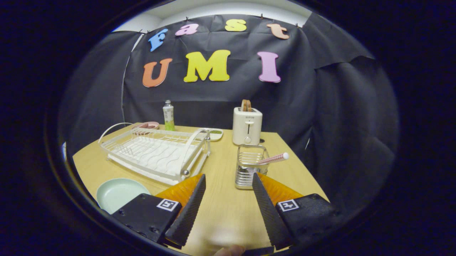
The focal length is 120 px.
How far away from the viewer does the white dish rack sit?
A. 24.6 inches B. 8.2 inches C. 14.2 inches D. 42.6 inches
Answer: C. 14.2 inches
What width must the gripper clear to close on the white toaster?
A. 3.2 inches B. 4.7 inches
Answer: B. 4.7 inches
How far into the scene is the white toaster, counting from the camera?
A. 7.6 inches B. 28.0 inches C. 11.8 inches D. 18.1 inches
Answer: D. 18.1 inches
